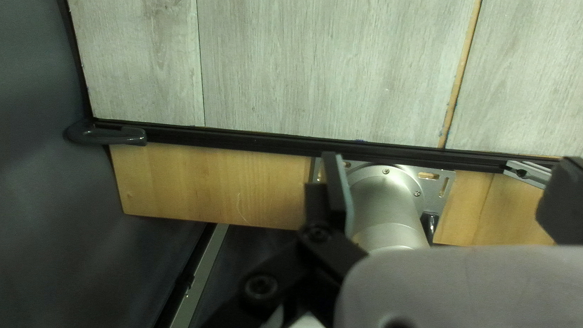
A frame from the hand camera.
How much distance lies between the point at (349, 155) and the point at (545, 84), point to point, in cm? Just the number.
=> 23.8
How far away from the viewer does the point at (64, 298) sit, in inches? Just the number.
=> 17.0
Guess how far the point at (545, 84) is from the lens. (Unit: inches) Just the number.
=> 16.1
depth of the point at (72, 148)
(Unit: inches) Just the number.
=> 18.5
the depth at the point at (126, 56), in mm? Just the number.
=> 450
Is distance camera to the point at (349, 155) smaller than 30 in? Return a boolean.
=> true
